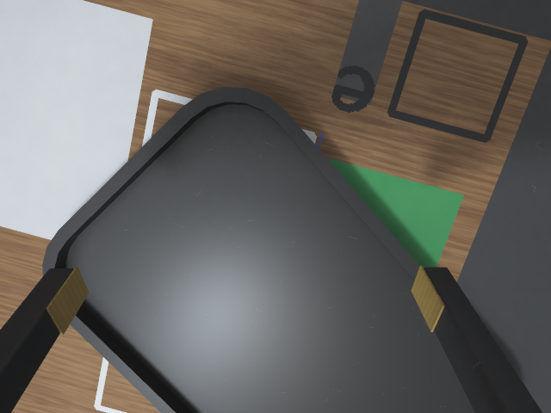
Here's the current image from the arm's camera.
need distance the tray located at (250,275) to the point at (355,269)
Answer:
~2.1 inches
need distance the point at (312,72) to the point at (9,297)
Answer:
~7.7 inches
need distance the point at (384,40) to the point at (376,59)
Answer:
~0.3 inches
need distance the point at (118,217) to the point at (531,141)
Answer:
~7.7 inches
I want to know how far the point at (384,40) is from the camera.
Answer:
I'd say 5.5 inches.
